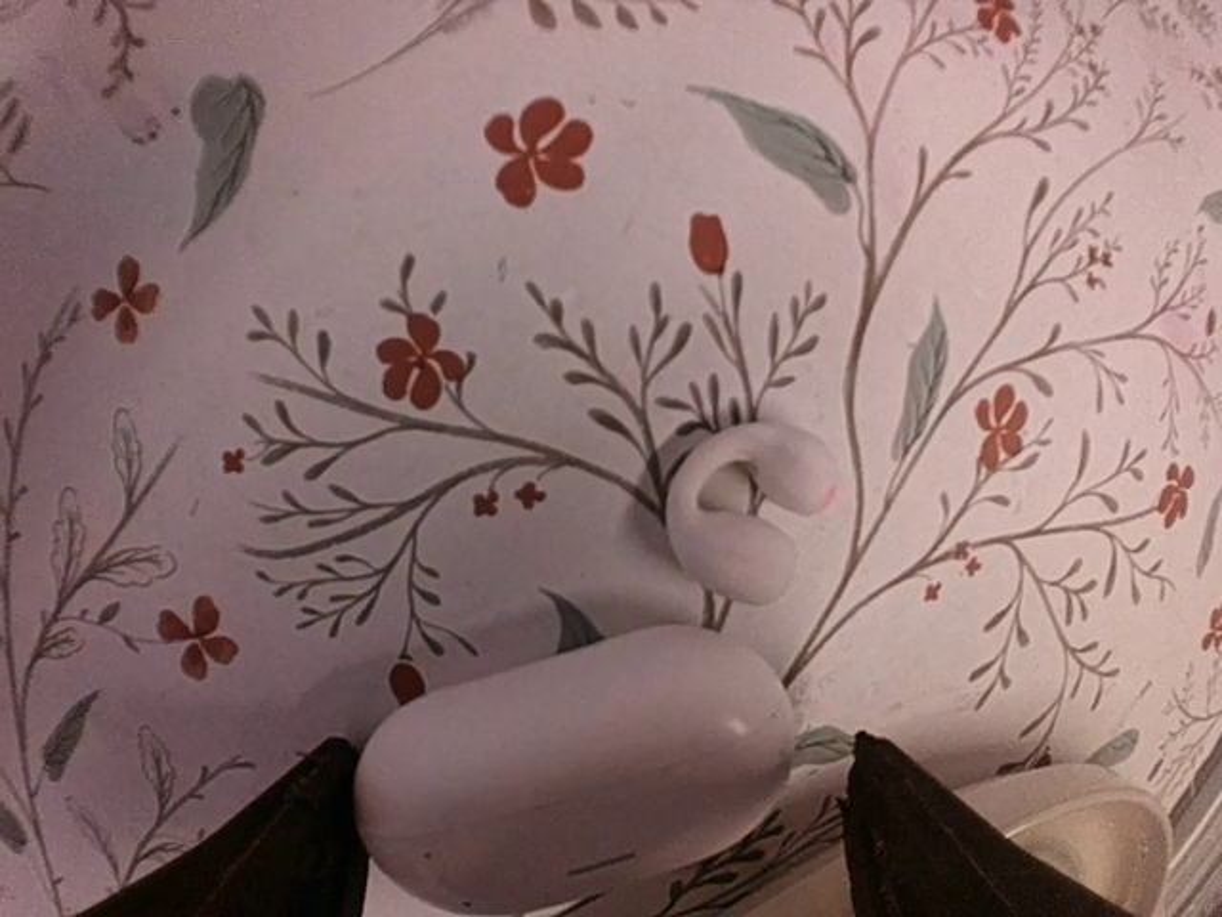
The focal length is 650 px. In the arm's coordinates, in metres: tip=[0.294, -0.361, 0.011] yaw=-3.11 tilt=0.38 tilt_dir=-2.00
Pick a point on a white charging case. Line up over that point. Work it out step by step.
White charging case: pixel (573, 765)
Going straight down, the gripper lands at: (607, 779)
Error right in the picture ≈ -0.007 m
Error up in the picture ≈ 0.013 m
Picture right, in the arm's axes = (cos(yaw), sin(yaw)) = (cos(-3.11), sin(-3.11)) = (-1.000, -0.032)
Picture up, in the arm's axes = (-sin(yaw), cos(yaw)) = (0.032, -1.000)
Move = error right * picture right + error up * picture up = -0.007 * (-1.000, -0.032) + 0.013 * (0.032, -1.000) = (0.007, -0.013) m
Target = tip + move = (0.294, -0.361) + (0.007, -0.013) = (0.301, -0.374) m
Length of the move = sqrt(0.007^2 + (-0.013)^2) = 0.015 m
Lined up before the move (within 0.02 m)? 0.015 < 0.02, so yes
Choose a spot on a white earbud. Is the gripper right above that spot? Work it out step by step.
White earbud: pixel (736, 554)
Going straight down, the gripper lands at: (607, 779)
Error right in the picture ≈ 0.019 m
Error up in the picture ≈ 0.036 m
Picture right, in the arm's axes = (cos(yaw), sin(yaw)) = (cos(-3.11), sin(-3.11)) = (-1.000, -0.032)
Picture up, in the arm's axes = (-sin(yaw), cos(yaw)) = (0.032, -1.000)
Move = error right * picture right + error up * picture up = 0.019 * (-1.000, -0.032) + 0.036 * (0.032, -1.000) = (-0.018, -0.037) m
Target = tip + move = (0.294, -0.361) + (-0.018, -0.037) = (0.276, -0.398) m
Length of the move = sqrt((-0.018)^2 + (-0.037)^2) = 0.041 m
Lined up (within 0.02 m)? 0.041 >= 0.02, so no
